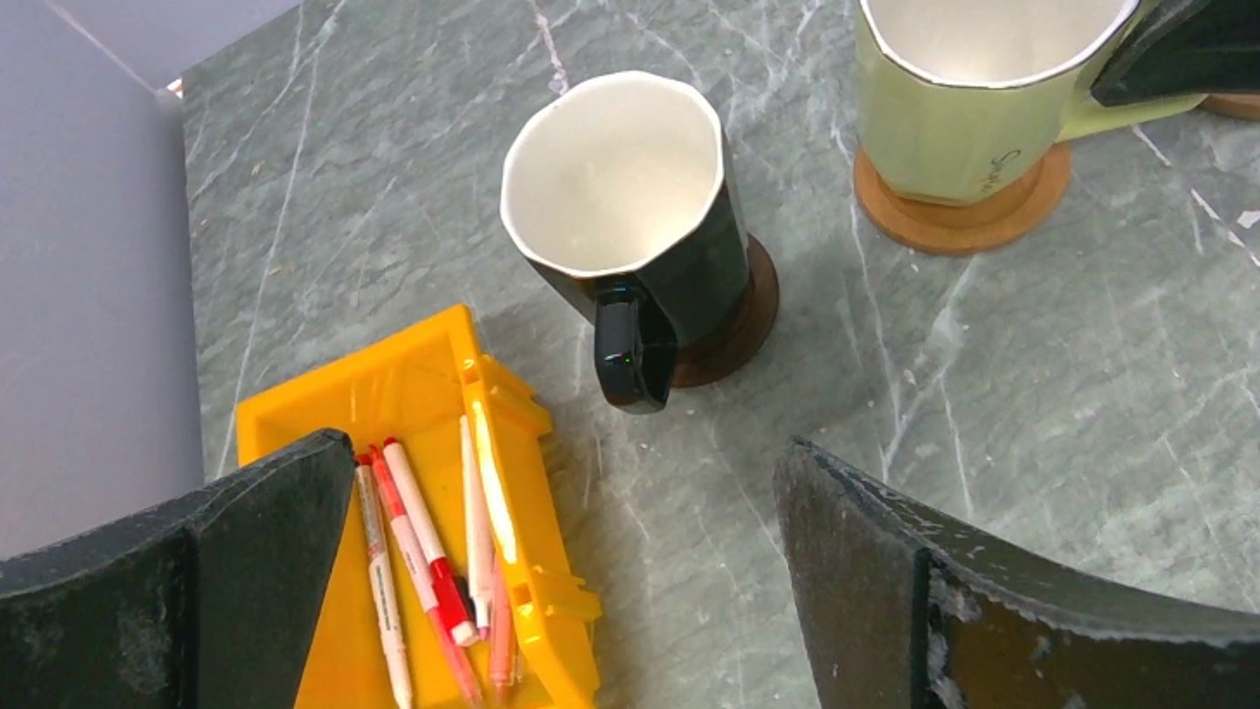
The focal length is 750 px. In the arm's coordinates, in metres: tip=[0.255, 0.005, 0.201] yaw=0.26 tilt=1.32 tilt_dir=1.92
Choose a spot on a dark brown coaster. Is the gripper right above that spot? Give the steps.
Dark brown coaster: at (721, 353)
Spot straight below the gripper: (725, 573)
Offset right in the picture ≈ 0.006 m
Offset up in the picture ≈ 0.098 m
Picture right, in the arm's axes = (cos(yaw), sin(yaw)) = (cos(0.26), sin(0.26)) = (0.966, 0.257)
Picture up, in the arm's axes = (-sin(yaw), cos(yaw)) = (-0.257, 0.966)
Move = offset right * picture right + offset up * picture up = 0.006 * (0.966, 0.257) + 0.098 * (-0.257, 0.966) = (-0.019, 0.096) m
New position = tip + move = (0.255, 0.005) + (-0.019, 0.096) = (0.236, 0.101) m
Length of the move = sqrt((-0.019)^2 + 0.096^2) = 0.098 m
Lined up (within 0.02 m)? 0.098 >= 0.02, so no
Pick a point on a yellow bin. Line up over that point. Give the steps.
Yellow bin: at (394, 391)
Spot straight below the gripper: (725, 573)
Offset right in the picture ≈ -0.138 m
Offset up in the picture ≈ 0.080 m
Picture right, in the arm's axes = (cos(yaw), sin(yaw)) = (cos(0.26), sin(0.26)) = (0.966, 0.257)
Picture up, in the arm's axes = (-sin(yaw), cos(yaw)) = (-0.257, 0.966)
Move = offset right * picture right + offset up * picture up = -0.138 * (0.966, 0.257) + 0.080 * (-0.257, 0.966) = (-0.154, 0.042) m
New position = tip + move = (0.255, 0.005) + (-0.154, 0.042) = (0.101, 0.047) m
Length of the move = sqrt((-0.154)^2 + 0.042^2) = 0.160 m
Already lined up (within 0.02 m)? 0.160 >= 0.02, so no
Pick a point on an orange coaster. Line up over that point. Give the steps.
Orange coaster: at (944, 230)
Spot straight below the gripper: (725, 573)
Offset right in the picture ≈ 0.109 m
Offset up in the picture ≈ 0.143 m
Picture right, in the arm's axes = (cos(yaw), sin(yaw)) = (cos(0.26), sin(0.26)) = (0.966, 0.257)
Picture up, in the arm's axes = (-sin(yaw), cos(yaw)) = (-0.257, 0.966)
Move = offset right * picture right + offset up * picture up = 0.109 * (0.966, 0.257) + 0.143 * (-0.257, 0.966) = (0.069, 0.166) m
New position = tip + move = (0.255, 0.005) + (0.069, 0.166) = (0.324, 0.171) m
Length of the move = sqrt(0.069^2 + 0.166^2) = 0.180 m
Already lined up (within 0.02 m)? 0.180 >= 0.02, so no
